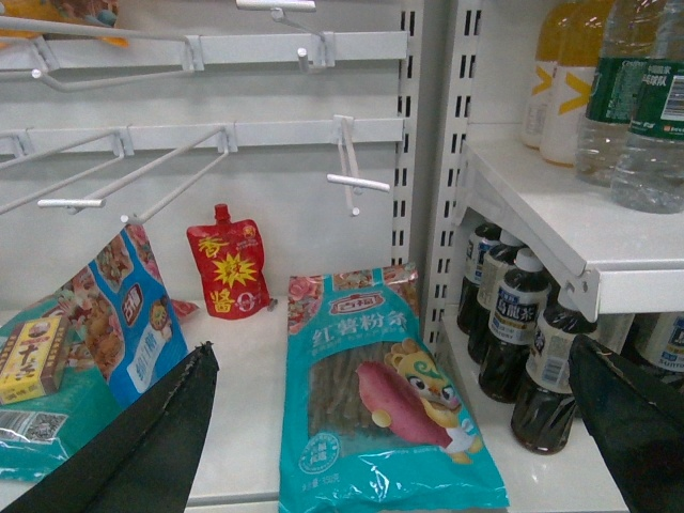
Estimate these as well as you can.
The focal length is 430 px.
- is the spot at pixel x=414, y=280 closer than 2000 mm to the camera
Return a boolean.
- true
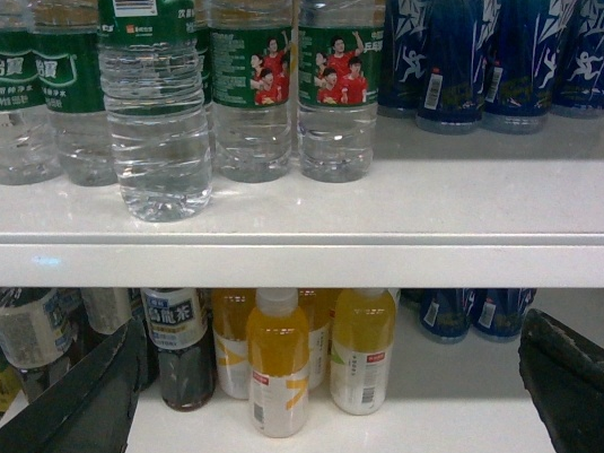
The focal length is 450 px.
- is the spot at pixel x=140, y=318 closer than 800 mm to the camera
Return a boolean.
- true
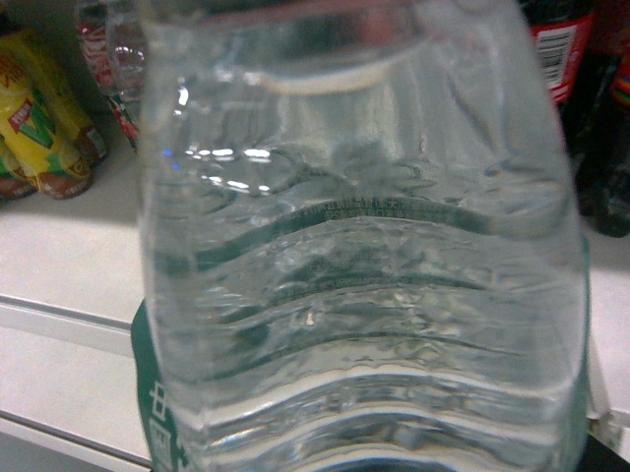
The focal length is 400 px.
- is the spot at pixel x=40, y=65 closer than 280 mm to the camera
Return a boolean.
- false
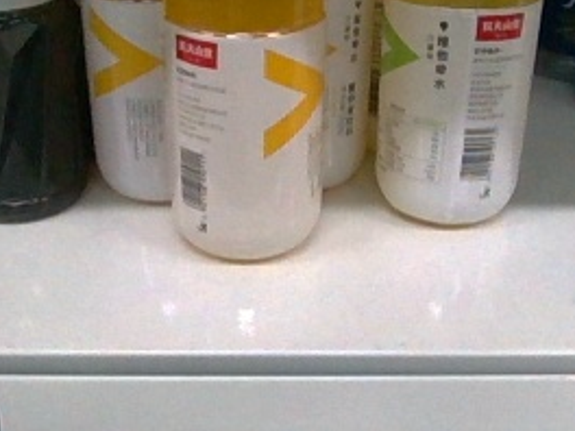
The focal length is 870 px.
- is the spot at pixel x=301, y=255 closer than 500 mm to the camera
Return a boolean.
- true
